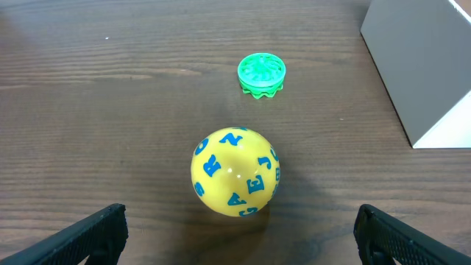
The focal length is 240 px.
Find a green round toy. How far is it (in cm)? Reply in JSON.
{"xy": [262, 68], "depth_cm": 26.0}
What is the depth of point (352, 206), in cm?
19.5
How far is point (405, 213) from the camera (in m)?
0.189
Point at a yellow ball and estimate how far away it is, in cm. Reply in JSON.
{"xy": [234, 162], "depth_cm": 15.3}
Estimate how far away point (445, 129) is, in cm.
19.5
